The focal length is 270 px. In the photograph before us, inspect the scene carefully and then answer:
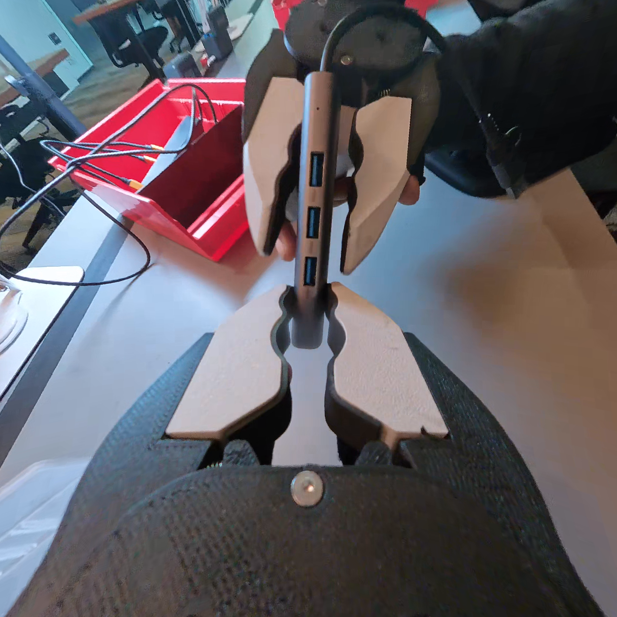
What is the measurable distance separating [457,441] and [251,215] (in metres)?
0.118

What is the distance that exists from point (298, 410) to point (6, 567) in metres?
0.198

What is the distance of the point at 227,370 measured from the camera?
8.0 centimetres

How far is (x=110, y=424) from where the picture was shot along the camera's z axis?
10.15 inches

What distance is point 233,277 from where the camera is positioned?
0.313 meters

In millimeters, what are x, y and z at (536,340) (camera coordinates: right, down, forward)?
(169, 23, 199)

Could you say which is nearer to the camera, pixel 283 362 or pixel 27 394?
pixel 283 362

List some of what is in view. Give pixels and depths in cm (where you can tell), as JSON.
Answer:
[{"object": "grey USB hub", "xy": [309, 211], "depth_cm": 10.9}, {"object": "grey table", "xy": [456, 349], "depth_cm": 21.0}, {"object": "red bin", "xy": [163, 222]}]

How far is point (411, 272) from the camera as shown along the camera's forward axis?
0.834 ft

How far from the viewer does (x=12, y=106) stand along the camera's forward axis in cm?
154.8

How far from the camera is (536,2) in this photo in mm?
635

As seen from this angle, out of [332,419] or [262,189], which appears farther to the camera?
[262,189]

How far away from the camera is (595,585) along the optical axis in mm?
138

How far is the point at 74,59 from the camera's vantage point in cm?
429.6

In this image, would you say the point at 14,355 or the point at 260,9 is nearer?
the point at 14,355

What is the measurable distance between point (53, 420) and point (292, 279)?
287 millimetres

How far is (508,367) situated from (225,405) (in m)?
0.209

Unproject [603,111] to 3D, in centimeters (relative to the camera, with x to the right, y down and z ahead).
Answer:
(26.5, -17.7, 23.8)
